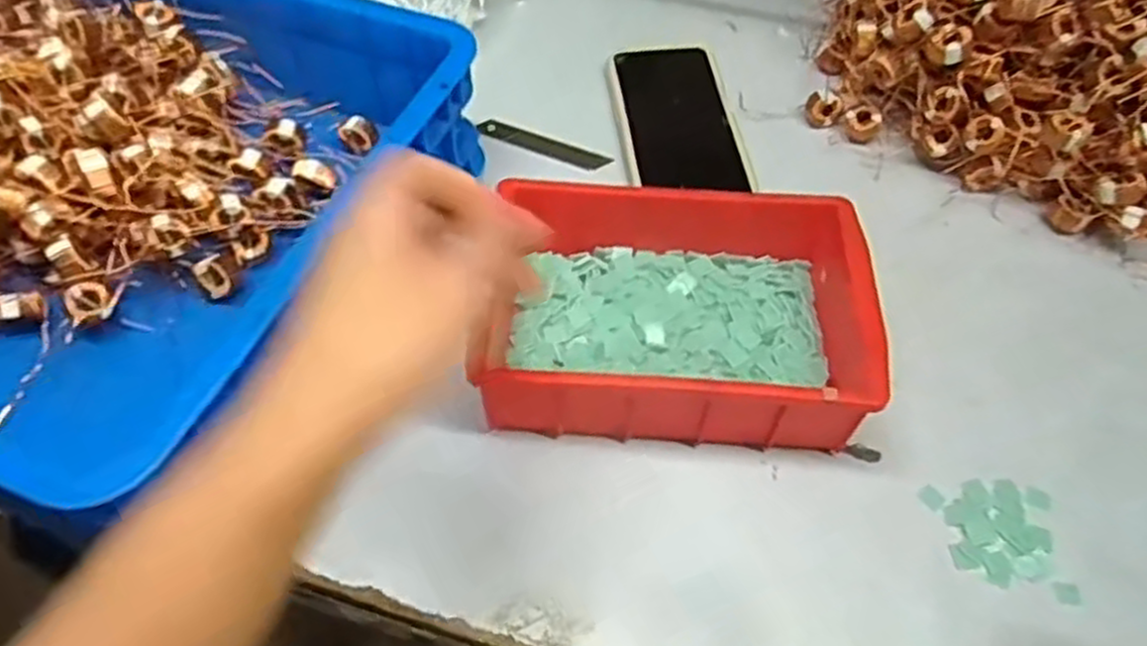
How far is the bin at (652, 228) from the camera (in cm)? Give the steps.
Opposite edges: (466, 364), (889, 388)
True span ≈ 23.0 cm
Apparent span = √((889 - 466)² + (388 - 364)²) = 424 px
Focal length ≈ 780 px
Distance from the camera = focal length × true span / apparent span = 780 × 23.0 / 424 = 42.3 cm
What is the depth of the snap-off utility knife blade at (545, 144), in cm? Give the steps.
Opposite edges: (479, 123), (604, 166)
True span ≈ 9.3 cm
Apparent span = √((604 - 479)² + (166 - 123)²) = 132 px
Distance from the camera = focal length × true span / apparent span = 780 × 9.3 / 132 = 55.0 cm
